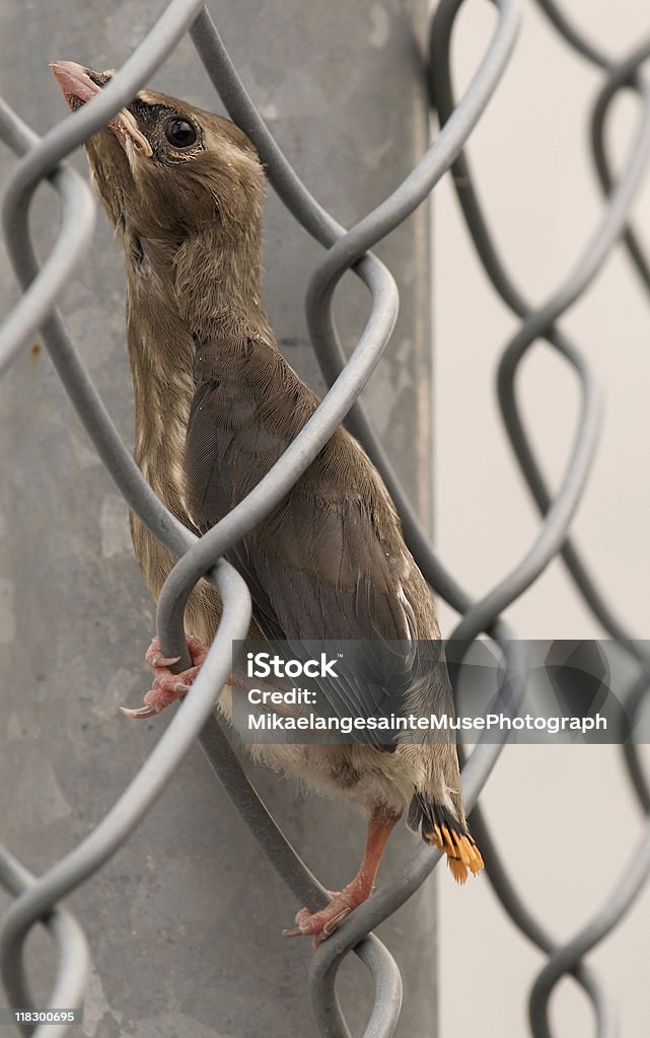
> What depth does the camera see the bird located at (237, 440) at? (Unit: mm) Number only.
245
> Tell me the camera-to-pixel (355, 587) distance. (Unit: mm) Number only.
239
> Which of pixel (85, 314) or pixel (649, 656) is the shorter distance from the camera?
pixel (85, 314)
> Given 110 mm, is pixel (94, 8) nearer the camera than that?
No.
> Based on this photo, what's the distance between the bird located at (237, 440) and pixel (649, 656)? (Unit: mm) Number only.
62
